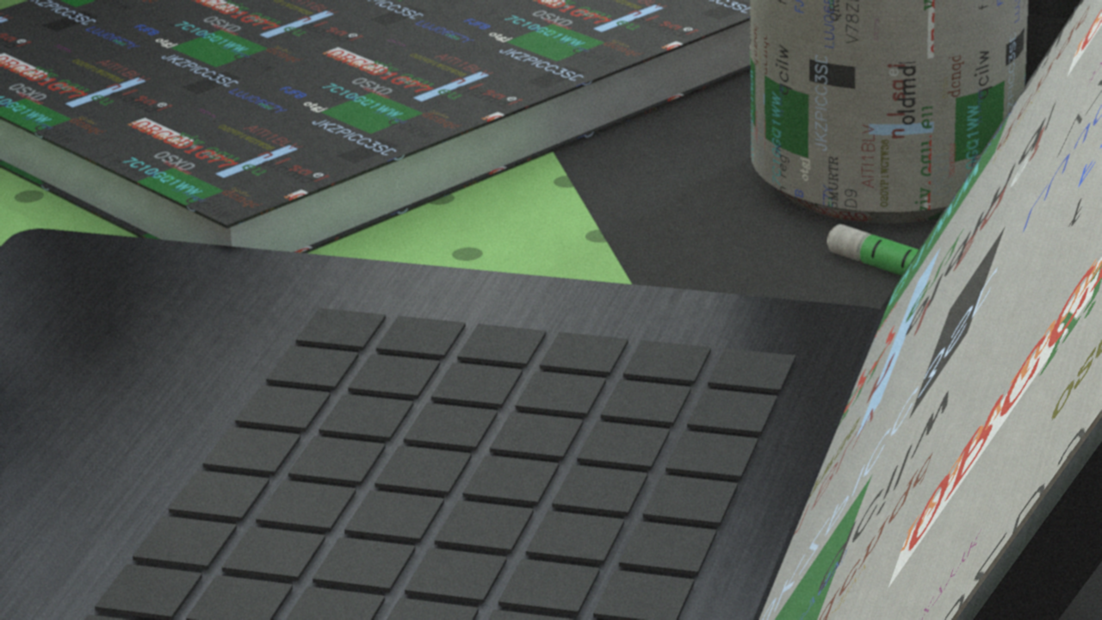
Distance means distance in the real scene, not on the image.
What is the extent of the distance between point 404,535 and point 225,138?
0.658ft

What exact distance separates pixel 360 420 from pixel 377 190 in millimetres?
127

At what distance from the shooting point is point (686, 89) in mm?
860

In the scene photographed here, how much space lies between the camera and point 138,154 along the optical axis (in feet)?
2.617

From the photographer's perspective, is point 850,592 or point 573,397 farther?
point 573,397

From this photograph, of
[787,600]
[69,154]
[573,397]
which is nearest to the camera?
[787,600]

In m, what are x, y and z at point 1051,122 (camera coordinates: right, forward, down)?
(0.093, 0.586, -0.035)

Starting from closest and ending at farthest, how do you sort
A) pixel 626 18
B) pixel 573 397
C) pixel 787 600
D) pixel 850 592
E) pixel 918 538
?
pixel 918 538 → pixel 850 592 → pixel 787 600 → pixel 573 397 → pixel 626 18

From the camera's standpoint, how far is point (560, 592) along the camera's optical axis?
0.612 metres

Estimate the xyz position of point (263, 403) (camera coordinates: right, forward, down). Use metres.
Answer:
(-0.062, 0.685, 0.020)

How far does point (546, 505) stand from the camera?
0.644 meters

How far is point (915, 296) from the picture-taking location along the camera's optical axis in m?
0.649

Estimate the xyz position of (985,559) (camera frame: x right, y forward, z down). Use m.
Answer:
(0.052, 0.379, 0.030)

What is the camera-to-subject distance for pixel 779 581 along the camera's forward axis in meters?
0.590

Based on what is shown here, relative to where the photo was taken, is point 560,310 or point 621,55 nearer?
point 560,310

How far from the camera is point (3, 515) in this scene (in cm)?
64.8

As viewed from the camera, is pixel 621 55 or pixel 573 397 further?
pixel 621 55

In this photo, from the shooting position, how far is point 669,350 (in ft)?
2.297

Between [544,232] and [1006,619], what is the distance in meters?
0.428

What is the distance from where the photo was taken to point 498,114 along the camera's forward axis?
812 millimetres

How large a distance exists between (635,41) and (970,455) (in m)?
0.424

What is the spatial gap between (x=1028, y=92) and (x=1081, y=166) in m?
0.161

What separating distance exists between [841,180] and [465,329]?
11.6 cm
